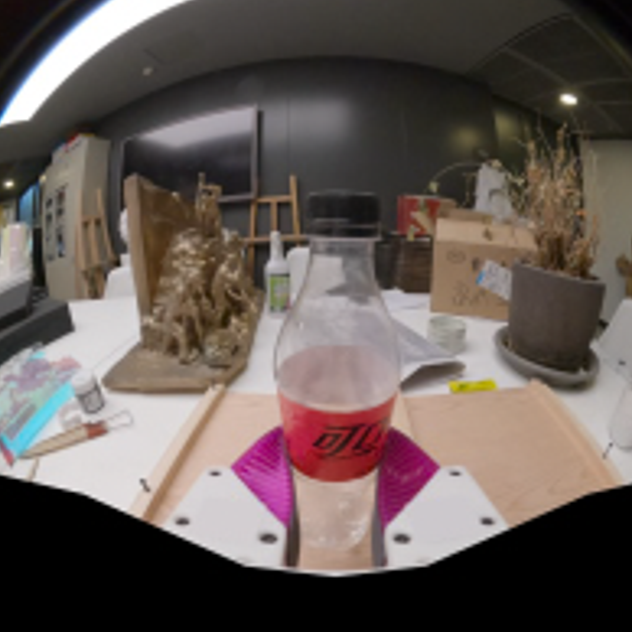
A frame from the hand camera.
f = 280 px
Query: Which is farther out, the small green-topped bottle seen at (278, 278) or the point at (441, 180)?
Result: point at (441, 180)
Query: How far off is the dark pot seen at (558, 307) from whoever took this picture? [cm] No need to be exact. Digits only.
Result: 34
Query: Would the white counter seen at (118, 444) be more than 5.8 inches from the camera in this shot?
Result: yes
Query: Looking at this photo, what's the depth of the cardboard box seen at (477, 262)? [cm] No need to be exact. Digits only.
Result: 67
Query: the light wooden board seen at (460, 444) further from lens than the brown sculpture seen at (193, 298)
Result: no
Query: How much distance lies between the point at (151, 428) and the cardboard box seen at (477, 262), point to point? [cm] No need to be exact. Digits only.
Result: 81
